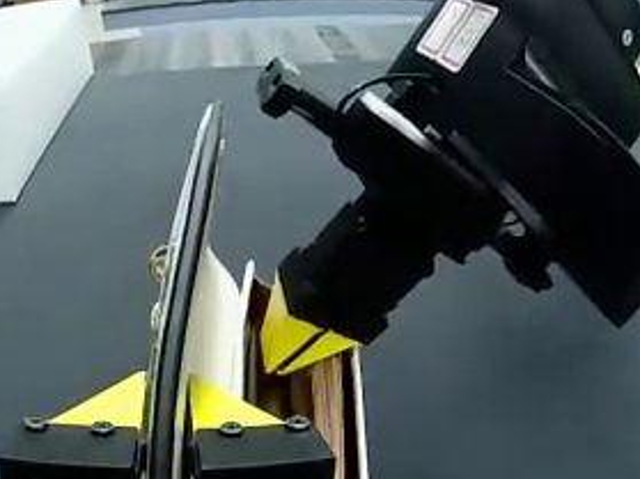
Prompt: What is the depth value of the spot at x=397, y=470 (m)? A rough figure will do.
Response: Maybe 0.30 metres.

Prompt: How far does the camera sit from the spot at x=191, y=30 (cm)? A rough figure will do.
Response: Looks like 92 centimetres.

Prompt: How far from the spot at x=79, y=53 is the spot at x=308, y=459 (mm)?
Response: ~775 millimetres

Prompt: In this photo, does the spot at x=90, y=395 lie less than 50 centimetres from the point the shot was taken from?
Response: Yep

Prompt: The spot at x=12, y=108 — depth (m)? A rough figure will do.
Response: It's about 0.45 metres away.

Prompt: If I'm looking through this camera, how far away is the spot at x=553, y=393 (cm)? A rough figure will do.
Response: About 35 centimetres from the camera.

